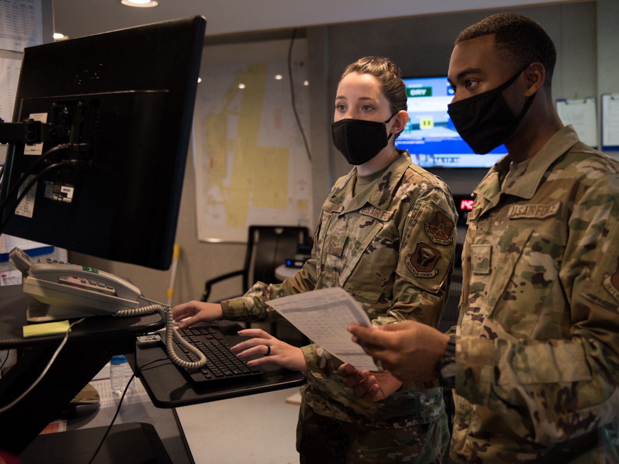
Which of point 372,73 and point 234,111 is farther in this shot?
point 234,111

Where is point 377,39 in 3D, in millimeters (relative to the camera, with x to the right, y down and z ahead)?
(474, -1343, 3672)

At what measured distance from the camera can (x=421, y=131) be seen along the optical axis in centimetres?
356

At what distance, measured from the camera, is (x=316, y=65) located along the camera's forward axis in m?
3.83

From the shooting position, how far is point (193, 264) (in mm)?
4502

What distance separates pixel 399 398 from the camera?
126cm

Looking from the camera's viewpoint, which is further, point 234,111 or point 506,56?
point 234,111

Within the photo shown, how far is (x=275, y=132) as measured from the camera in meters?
4.15

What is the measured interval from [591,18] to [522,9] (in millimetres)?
401

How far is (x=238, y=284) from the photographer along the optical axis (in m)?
4.34

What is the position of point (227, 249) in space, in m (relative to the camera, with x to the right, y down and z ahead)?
(-0.68, 0.14, 4.40)

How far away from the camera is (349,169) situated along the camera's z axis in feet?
12.7

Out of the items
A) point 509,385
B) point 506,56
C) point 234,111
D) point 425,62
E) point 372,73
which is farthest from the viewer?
point 234,111

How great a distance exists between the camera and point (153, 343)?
3.93 ft

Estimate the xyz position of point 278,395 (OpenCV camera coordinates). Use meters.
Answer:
(-0.20, 1.06, 3.45)

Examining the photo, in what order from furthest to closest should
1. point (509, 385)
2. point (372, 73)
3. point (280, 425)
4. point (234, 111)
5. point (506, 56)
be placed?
point (234, 111), point (280, 425), point (372, 73), point (506, 56), point (509, 385)

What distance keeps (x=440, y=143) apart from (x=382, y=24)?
0.94 meters

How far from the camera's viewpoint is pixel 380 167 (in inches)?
56.9

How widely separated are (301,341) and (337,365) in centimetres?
264

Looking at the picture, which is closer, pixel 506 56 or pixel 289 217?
pixel 506 56

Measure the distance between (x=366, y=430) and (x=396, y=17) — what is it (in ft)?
8.98

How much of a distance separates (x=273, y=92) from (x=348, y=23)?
0.84m

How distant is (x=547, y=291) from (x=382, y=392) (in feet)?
1.38
